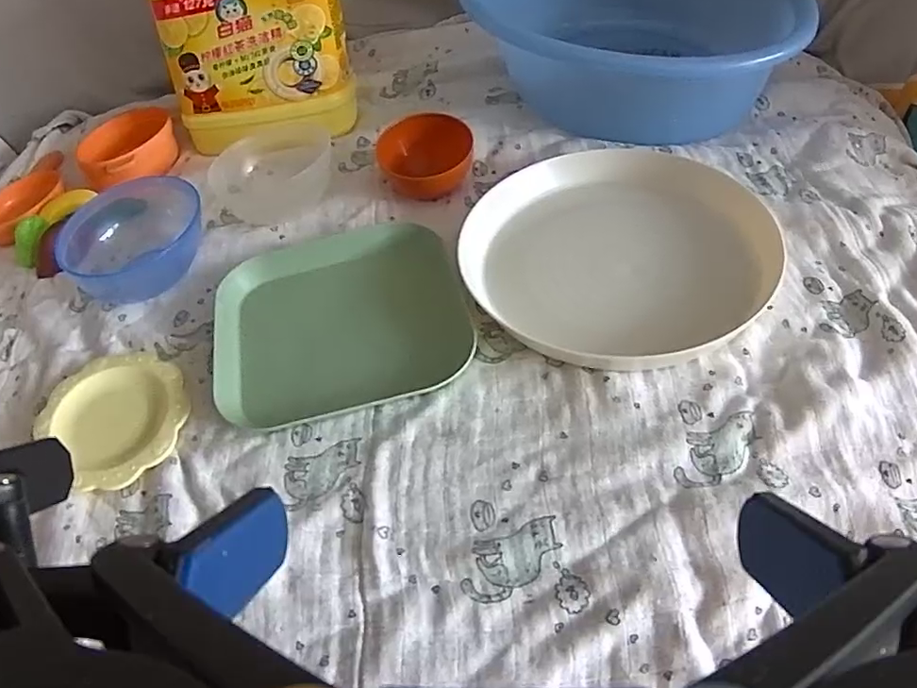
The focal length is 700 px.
- nearer the camera, the scalloped yellowish dish located at (119, 413) or the white cloth located at (533, 524): the white cloth
- the green plate located at (334, 324) real width: 15 cm
- lens-to-white plate located at (612, 256) distance: 41 cm
